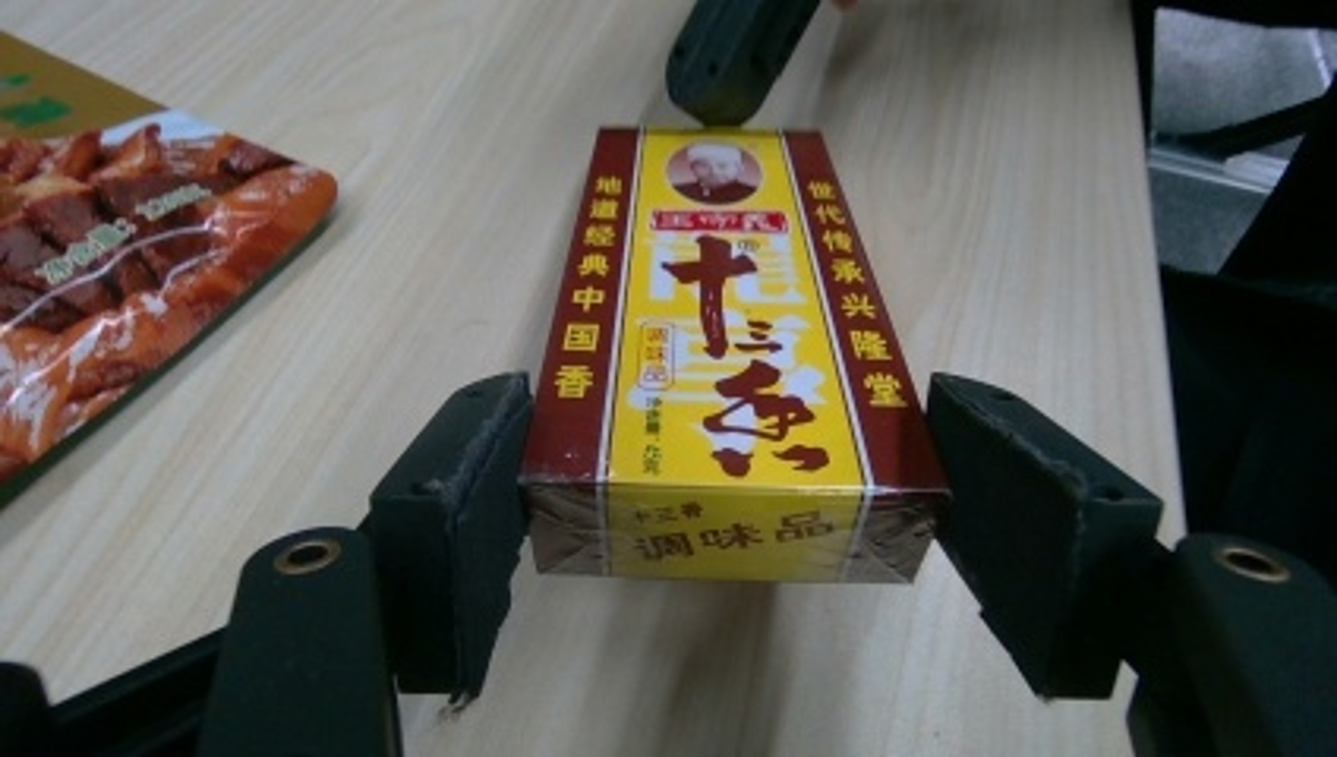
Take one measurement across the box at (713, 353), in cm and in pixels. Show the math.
Real size ~ 4.9 cm
Endpoints: (546, 351), (899, 357)
Size in pixels = sqrt((899 - 546)**2 + (357 - 351)**2) = 353 px
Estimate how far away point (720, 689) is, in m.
0.130
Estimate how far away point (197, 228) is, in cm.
17.4
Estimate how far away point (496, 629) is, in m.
0.078
